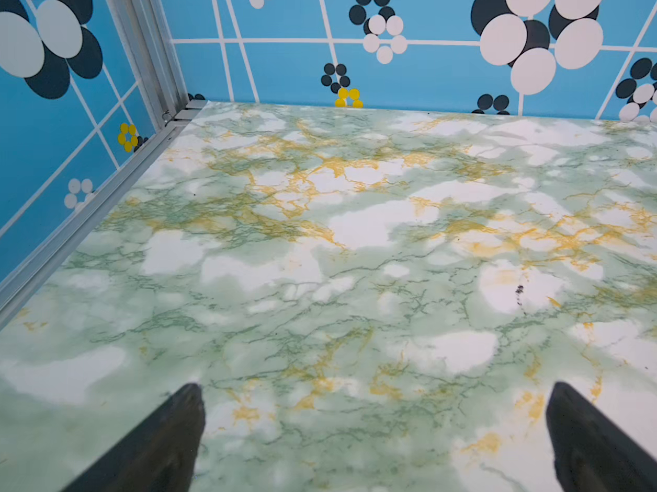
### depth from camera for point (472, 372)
Somewhere near 7.8 inches.

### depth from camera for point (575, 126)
Somewhere near 14.5 inches.

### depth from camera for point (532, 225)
Somewhere near 10.5 inches.

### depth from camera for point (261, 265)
Somewhere near 10.2 inches.

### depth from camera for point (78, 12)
Somewhere near 13.2 inches.

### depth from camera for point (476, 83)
Somewhere near 15.8 inches.

